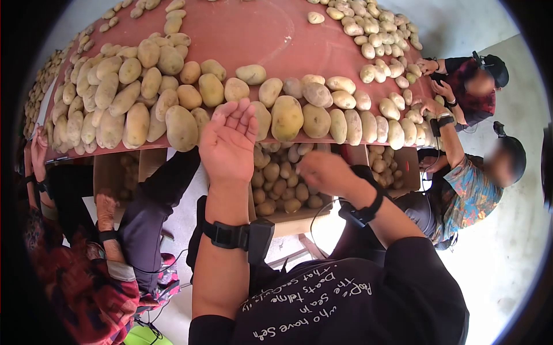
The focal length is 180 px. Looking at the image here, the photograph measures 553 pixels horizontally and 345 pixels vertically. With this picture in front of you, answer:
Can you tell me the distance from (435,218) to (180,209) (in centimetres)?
115.3

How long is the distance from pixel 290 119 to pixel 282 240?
0.634 m

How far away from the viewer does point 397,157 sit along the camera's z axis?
34.61 inches

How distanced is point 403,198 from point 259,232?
66.1cm

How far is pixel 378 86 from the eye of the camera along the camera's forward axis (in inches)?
19.69

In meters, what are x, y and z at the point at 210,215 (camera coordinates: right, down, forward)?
(-0.108, 0.068, 0.233)

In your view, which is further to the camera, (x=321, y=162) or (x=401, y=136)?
(x=401, y=136)

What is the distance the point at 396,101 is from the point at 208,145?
1.883ft

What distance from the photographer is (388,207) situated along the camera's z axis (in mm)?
315

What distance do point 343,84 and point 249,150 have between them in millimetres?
318

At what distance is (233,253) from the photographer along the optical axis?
0.234 meters

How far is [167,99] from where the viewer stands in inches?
10.29

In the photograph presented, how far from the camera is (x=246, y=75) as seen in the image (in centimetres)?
36.2

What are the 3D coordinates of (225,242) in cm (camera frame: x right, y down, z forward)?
(-8.5, 10.3, 22.3)

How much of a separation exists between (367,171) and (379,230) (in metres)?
0.332

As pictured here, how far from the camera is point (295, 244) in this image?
2.629 feet

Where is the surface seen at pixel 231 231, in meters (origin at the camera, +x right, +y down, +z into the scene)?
(-0.075, 0.088, 0.226)

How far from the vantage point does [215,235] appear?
0.222m

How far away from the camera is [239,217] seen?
24.4 centimetres
